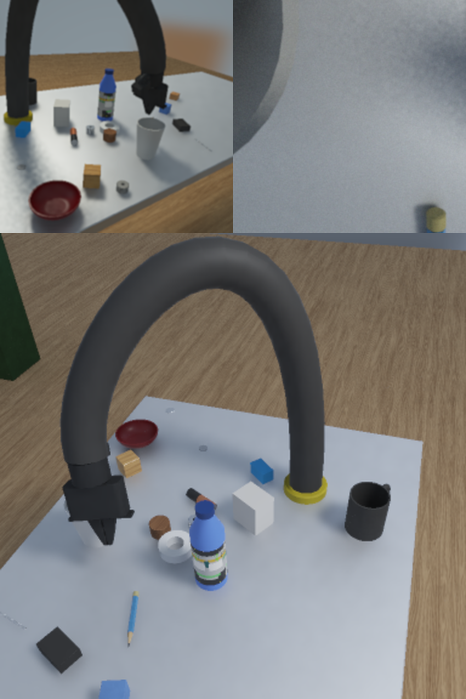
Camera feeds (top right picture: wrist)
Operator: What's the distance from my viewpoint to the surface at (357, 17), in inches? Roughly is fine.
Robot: 7
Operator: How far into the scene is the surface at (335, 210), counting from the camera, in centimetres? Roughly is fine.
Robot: 22
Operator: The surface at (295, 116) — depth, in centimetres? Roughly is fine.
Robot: 20
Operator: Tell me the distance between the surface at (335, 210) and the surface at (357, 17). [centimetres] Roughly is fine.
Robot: 10
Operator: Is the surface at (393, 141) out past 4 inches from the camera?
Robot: Yes.
